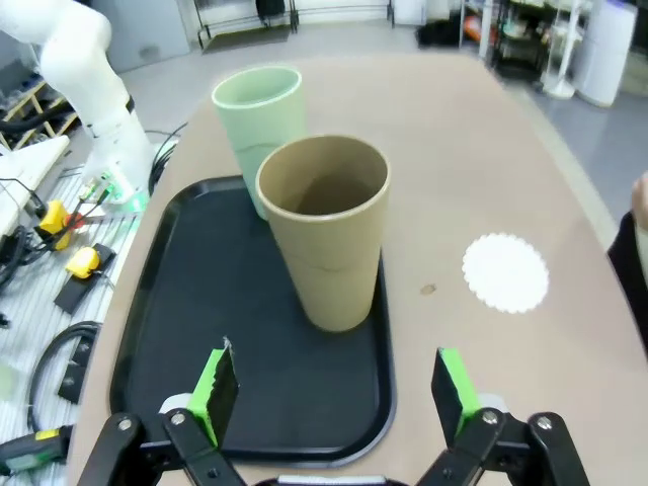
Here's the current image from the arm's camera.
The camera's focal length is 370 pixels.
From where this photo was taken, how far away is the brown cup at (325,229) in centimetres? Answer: 20.4 cm.
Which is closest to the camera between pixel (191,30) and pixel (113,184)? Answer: Pixel (113,184).
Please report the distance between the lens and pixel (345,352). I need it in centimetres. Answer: 31.7 cm.
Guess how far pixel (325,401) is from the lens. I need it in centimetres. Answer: 29.1 cm.
